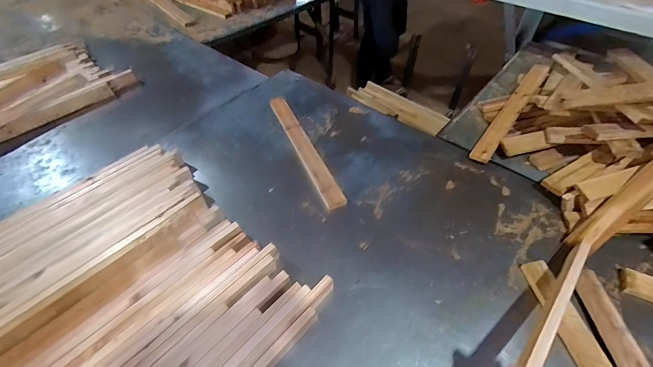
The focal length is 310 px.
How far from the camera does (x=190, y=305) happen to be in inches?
23.16

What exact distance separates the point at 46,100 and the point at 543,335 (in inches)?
62.55

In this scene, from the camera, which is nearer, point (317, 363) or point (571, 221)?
point (317, 363)

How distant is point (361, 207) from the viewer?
777mm

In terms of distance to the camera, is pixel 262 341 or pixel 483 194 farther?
pixel 483 194

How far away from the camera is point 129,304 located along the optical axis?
0.59 m

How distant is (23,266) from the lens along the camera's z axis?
2.154 ft

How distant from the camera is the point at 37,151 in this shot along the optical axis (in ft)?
3.42

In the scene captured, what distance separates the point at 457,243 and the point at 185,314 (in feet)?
1.95

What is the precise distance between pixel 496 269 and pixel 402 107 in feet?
2.97

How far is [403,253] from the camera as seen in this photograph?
27.27 inches

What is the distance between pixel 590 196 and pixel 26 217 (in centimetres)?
135.2

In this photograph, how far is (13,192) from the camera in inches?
37.28

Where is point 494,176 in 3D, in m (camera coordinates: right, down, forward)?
(0.462, -0.020, 0.836)

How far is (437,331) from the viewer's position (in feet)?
1.94

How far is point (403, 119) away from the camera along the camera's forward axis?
134.1 centimetres

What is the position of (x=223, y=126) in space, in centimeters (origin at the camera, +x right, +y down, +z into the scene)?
(-34.1, -18.8, 100.6)

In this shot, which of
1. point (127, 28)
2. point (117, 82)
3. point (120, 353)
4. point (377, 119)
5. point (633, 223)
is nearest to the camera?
point (120, 353)

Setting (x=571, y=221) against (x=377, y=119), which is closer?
(x=571, y=221)

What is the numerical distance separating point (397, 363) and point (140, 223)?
59.7 centimetres

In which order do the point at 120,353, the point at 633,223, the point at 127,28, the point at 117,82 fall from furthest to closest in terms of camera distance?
the point at 127,28, the point at 117,82, the point at 633,223, the point at 120,353

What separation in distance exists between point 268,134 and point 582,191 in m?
0.84

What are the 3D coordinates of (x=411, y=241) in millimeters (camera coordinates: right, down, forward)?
(199, 135, 713)
